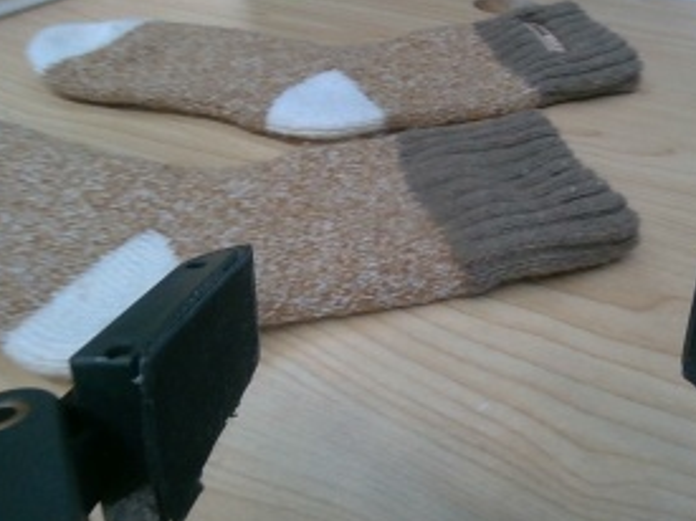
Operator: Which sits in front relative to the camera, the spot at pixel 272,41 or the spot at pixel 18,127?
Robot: spot at pixel 18,127
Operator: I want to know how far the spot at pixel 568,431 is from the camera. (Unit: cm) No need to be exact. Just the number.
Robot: 13
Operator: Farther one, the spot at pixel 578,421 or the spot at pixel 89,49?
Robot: spot at pixel 89,49
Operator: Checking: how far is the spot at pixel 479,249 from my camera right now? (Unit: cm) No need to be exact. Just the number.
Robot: 17
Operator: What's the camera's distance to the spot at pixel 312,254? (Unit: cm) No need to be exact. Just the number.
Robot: 18
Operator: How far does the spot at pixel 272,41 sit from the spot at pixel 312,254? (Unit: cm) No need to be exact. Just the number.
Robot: 19
